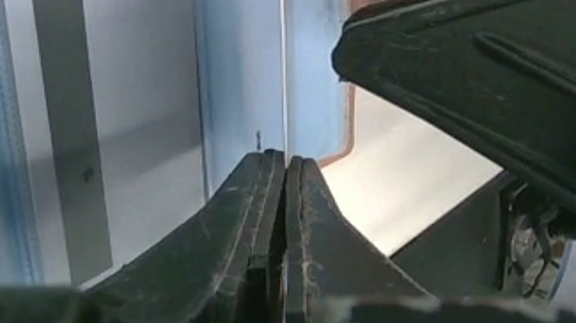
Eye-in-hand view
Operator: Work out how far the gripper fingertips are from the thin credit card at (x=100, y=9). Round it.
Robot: That's about 6cm.
